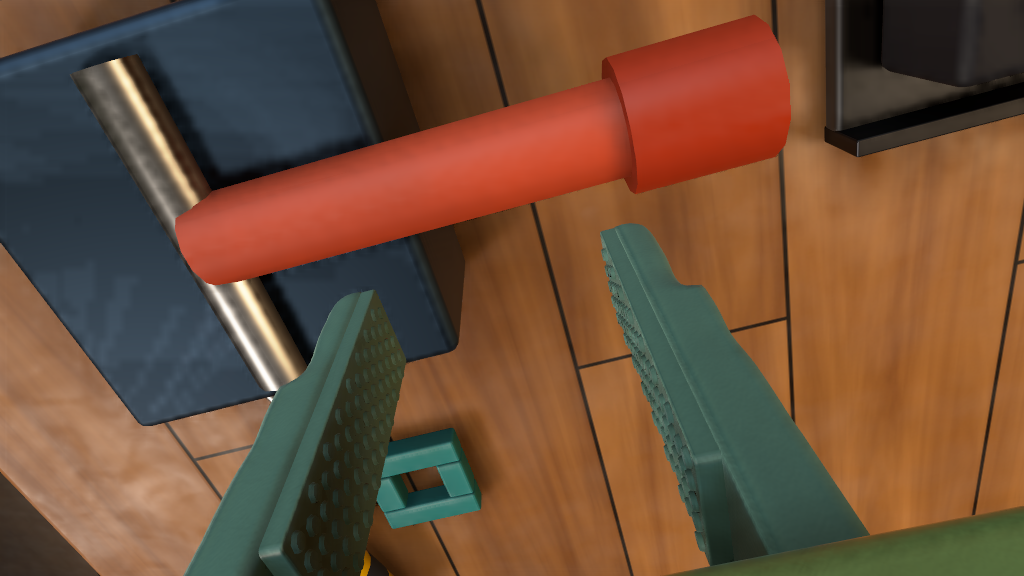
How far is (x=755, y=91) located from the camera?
6.35 inches

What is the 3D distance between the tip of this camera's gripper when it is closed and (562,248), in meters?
0.151

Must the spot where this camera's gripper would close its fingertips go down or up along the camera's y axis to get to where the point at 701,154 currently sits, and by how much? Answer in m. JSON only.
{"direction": "up", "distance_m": 0.038}

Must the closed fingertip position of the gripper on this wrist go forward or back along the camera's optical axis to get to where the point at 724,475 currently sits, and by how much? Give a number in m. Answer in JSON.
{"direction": "back", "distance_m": 0.076}

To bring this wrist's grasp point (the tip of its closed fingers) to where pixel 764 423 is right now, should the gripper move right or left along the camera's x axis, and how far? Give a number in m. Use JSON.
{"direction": "right", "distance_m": 0.035}

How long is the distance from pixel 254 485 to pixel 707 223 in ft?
0.832

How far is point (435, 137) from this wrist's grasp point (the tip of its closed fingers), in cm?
5.9

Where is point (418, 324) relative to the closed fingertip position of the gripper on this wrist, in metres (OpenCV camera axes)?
(-0.032, 0.016, 0.072)

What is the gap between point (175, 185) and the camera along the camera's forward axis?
7.16 inches

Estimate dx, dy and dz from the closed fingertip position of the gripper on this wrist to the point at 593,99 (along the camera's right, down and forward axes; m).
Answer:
(0.028, -0.055, 0.027)

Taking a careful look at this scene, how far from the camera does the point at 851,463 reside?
37.3 cm

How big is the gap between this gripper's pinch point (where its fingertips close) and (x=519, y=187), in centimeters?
4.5

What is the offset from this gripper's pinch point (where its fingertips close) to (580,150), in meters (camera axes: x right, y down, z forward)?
(0.024, -0.040, 0.027)

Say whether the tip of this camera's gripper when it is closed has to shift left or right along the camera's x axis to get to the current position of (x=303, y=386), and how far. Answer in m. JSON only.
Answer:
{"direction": "left", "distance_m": 0.034}

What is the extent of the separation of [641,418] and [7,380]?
360 millimetres

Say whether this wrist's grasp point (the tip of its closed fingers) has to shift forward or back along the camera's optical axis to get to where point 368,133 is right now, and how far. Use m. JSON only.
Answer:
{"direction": "forward", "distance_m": 0.038}

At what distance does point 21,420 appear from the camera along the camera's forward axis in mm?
333

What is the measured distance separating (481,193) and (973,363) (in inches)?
13.02

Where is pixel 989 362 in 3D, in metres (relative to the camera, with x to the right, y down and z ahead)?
(0.280, 0.044, 0.338)

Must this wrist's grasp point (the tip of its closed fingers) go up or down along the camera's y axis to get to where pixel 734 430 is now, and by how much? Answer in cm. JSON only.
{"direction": "down", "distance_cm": 1.9}
